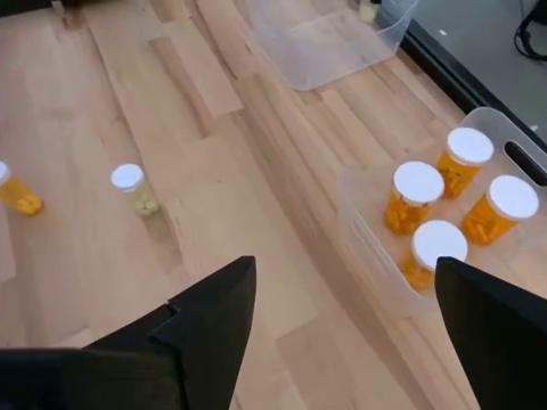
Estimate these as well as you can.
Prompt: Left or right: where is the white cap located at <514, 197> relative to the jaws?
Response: right

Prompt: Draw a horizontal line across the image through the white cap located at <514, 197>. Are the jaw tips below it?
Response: yes

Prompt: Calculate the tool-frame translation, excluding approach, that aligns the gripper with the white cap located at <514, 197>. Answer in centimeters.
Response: 16.9 centimeters right, 5.2 centimeters down

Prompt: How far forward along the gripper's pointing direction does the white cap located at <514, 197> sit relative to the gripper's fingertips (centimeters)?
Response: approx. 22.0 centimeters

